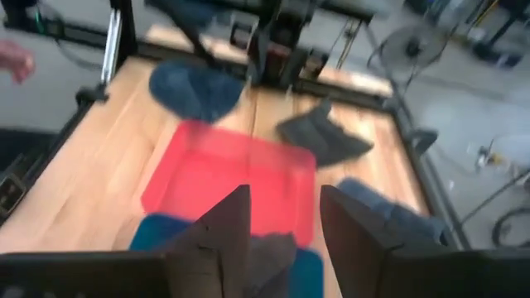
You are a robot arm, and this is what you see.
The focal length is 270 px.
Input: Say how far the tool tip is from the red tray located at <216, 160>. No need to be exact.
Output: 44 cm
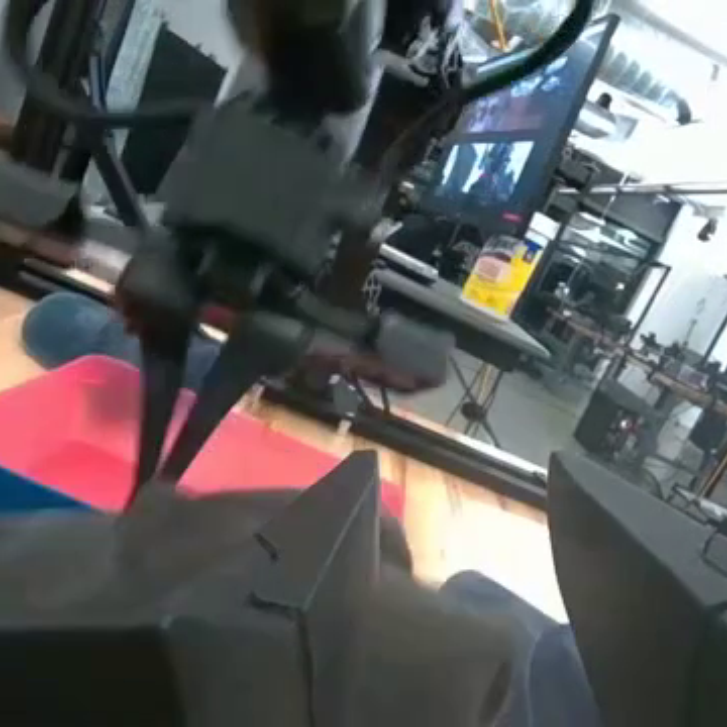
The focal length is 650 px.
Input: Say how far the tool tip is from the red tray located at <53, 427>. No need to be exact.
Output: 43 cm
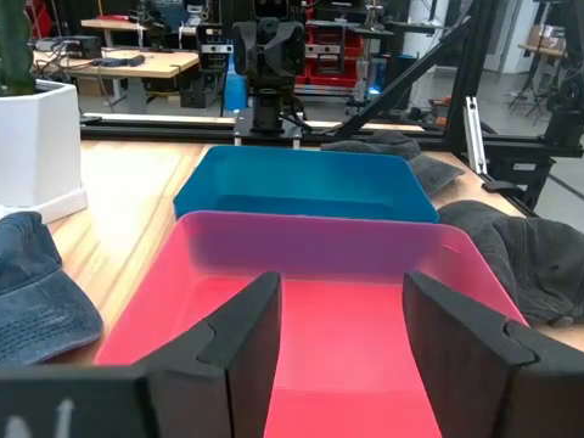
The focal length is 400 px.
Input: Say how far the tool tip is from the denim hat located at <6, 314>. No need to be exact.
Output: 28 cm
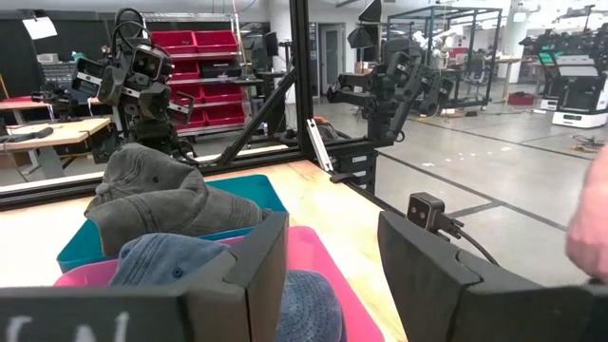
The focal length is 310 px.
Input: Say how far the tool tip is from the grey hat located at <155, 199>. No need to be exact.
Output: 29 cm
